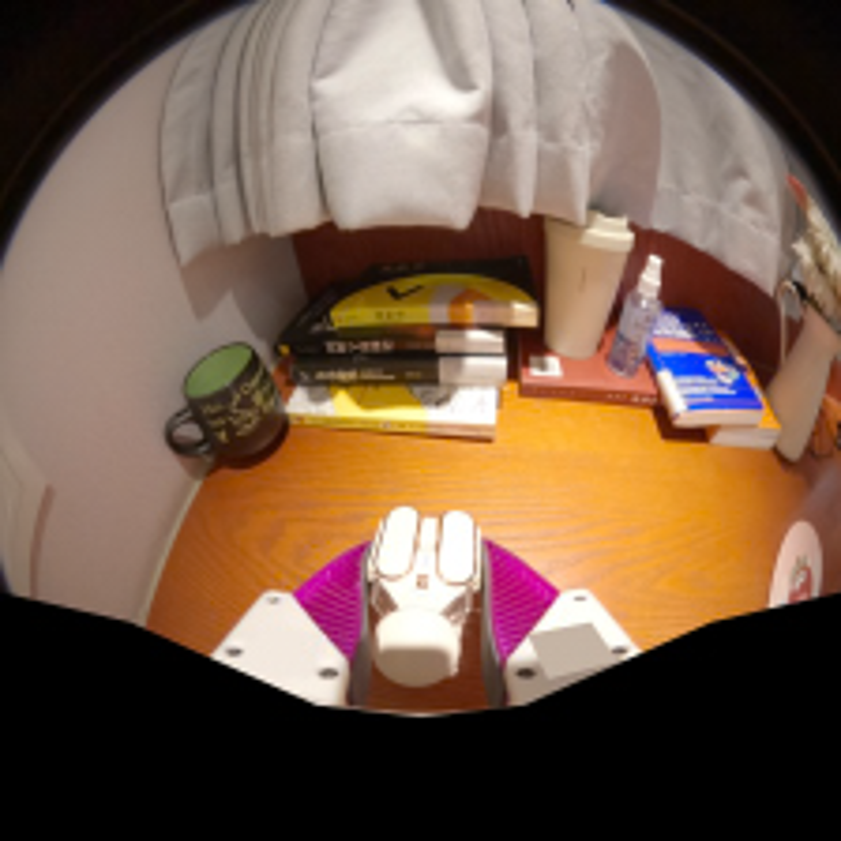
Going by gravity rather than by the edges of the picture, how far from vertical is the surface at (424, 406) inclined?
Roughly 82 deg.
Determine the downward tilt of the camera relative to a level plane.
Roughly 47 deg.
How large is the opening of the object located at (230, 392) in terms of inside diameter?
Roughly 7 cm.
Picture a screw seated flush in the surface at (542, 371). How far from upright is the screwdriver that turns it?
Roughly 3 deg.
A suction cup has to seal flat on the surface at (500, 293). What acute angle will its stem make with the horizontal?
Roughly 87 deg.
